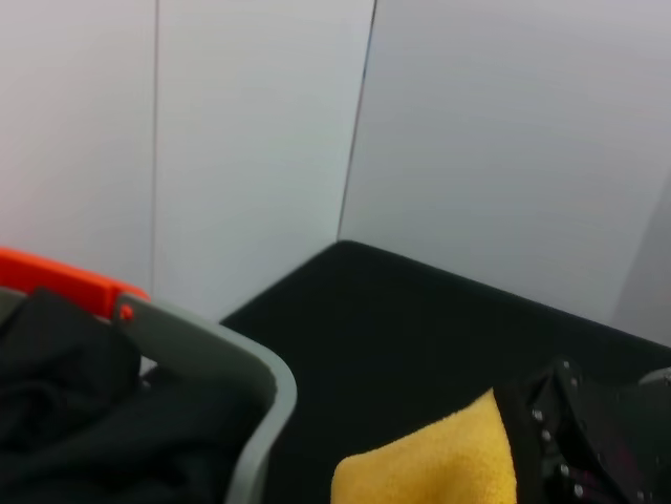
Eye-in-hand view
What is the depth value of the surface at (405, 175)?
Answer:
85.5 centimeters
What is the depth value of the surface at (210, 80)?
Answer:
57.1 centimeters
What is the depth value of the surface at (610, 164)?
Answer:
77.1 centimeters
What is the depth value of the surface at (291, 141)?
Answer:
72.8 centimeters
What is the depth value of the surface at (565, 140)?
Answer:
77.4 centimeters
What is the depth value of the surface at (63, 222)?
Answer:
48.2 centimeters
